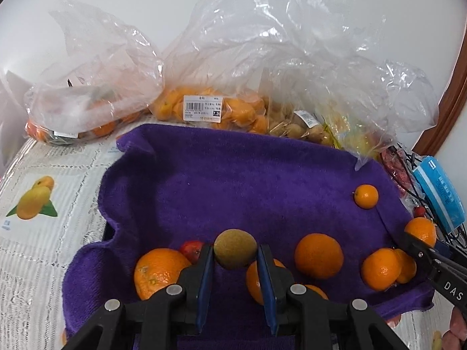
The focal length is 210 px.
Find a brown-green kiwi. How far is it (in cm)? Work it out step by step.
Location: (235, 248)
Opposite edges: (213, 253), (257, 244)
Size in pixels = √((257 - 213)² + (253 - 244)²) = 45 px
True size ≈ 2.5 cm
Distance from the camera = focal length · true size / size in pixels = 210 · 2.5 / 45 = 11.7 cm
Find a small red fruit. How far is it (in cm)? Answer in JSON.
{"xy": [192, 248], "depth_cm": 13.9}
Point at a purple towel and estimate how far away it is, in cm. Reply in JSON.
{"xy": [225, 181], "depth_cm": 21.4}
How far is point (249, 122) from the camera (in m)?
0.27
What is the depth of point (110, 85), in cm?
15.6
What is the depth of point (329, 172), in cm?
25.6
